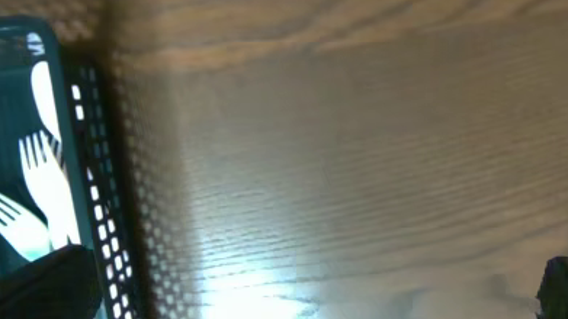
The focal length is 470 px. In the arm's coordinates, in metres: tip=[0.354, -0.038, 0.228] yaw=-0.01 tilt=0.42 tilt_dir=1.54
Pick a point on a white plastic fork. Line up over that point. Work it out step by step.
White plastic fork: pixel (15, 221)
Going straight down, the gripper lands at: (313, 162)
Gap right in the picture ≈ -0.204 m
Gap up in the picture ≈ -0.040 m
Picture right, in the arm's axes = (cos(yaw), sin(yaw)) = (cos(-0.01), sin(-0.01)) = (1.000, -0.010)
Picture up, in the arm's axes = (-sin(yaw), cos(yaw)) = (0.010, 1.000)
Move = gap right × picture right + gap up × picture up = -0.204 × (1.000, -0.010) + (-0.040) × (0.010, 1.000) = (-0.204, -0.038) m
Target = tip + move = (0.354, -0.038) + (-0.204, -0.038) = (0.150, -0.076) m
Distance to move = √((-0.204)² + (-0.038)²) = 0.208 m
Lined up to begin with (within 0.02 m)? 0.208 ≥ 0.02, so no
